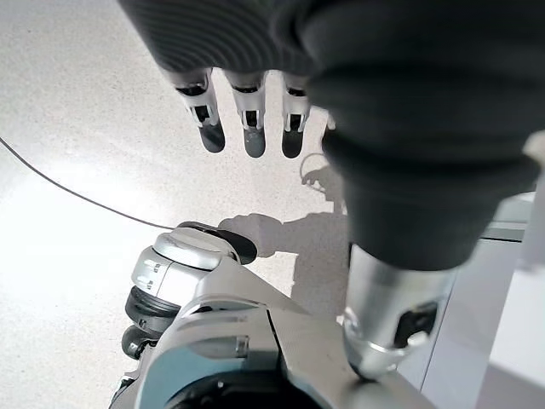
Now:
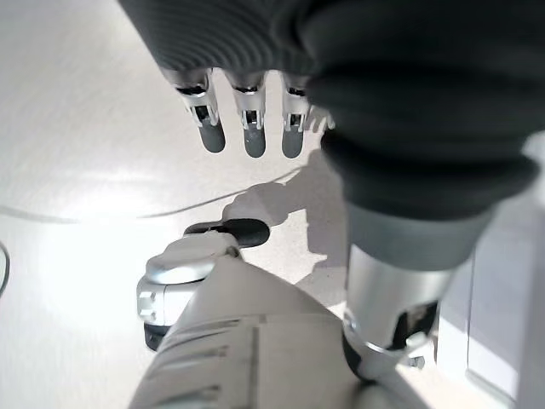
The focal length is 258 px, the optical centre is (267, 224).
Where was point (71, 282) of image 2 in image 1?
[53, 230]
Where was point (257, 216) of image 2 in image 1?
[250, 236]
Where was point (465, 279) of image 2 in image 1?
[424, 367]
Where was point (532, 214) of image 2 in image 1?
[499, 321]
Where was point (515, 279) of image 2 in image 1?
[470, 380]
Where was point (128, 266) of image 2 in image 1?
[114, 236]
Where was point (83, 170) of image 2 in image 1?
[116, 136]
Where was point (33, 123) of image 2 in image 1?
[93, 81]
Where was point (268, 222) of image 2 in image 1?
[260, 247]
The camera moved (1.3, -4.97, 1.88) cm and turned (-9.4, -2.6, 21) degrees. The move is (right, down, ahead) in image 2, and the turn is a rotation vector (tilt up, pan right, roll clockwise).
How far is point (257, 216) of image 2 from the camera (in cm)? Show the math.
Match in image 1: (250, 236)
Lens distortion: small
With the camera's turn undone = (250, 236) rotated by (9.4, 2.6, -21) degrees = (259, 198)
Disparity in y = 198 - 216 = -18 px
Pixels from centre = 198 - 224 = -26 px
Depth = (focal length * move down - pixels from centre * move ahead) / disparity = (258 * (-4.97) - (-26) * 1.88) / (-18) = (-1282.26 - (-48.88)) / (-18) = -1233.38 / (-18) = 68.5 cm
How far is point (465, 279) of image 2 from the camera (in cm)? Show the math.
Match in image 1: (424, 367)
Lens distortion: small
With the camera's turn undone = (424, 367) rotated by (9.4, 2.6, -21) degrees = (464, 256)
Disparity in y = 256 - 279 = -23 px
Pixels from centre = 256 - 224 = 32 px
Depth = (focal length * move down - pixels from centre * move ahead) / disparity = (258 * (-4.97) - 32 * 1.88) / (-23) = (-1282.26 - 60.16) / (-23) = -1342.42 / (-23) = 58.4 cm
